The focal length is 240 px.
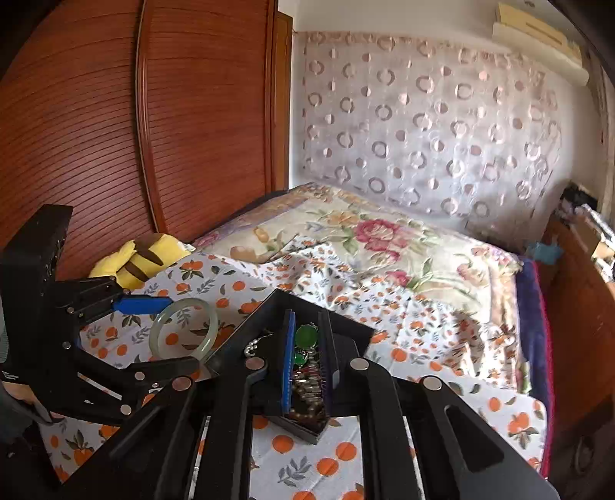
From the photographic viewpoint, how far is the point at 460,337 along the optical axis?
0.573 m

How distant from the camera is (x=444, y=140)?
1426 millimetres

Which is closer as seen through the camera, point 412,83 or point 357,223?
point 357,223

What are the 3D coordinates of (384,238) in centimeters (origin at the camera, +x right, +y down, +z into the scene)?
(35.4, -9.6, 103.1)

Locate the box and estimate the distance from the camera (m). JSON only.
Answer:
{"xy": [253, 327], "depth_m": 0.258}

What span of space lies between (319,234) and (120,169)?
867 millimetres

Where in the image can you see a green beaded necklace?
(306,336)

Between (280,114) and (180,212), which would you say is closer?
(180,212)

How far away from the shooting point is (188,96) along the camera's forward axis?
0.686 meters

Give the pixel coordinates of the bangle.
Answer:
(180, 330)

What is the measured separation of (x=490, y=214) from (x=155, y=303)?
211.1cm

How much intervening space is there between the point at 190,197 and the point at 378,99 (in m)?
1.611

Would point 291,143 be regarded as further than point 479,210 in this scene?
Yes

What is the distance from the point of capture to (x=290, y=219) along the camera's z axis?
3.530 ft

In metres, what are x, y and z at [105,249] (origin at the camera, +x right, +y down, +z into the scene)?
(-0.753, -0.039, 0.648)

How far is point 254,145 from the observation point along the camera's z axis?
1128 mm

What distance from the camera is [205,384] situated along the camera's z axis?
0.071 m

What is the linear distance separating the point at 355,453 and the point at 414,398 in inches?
7.04

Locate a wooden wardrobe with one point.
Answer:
(115, 135)

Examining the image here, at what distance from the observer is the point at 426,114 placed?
1397 millimetres

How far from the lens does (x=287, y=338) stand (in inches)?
3.76
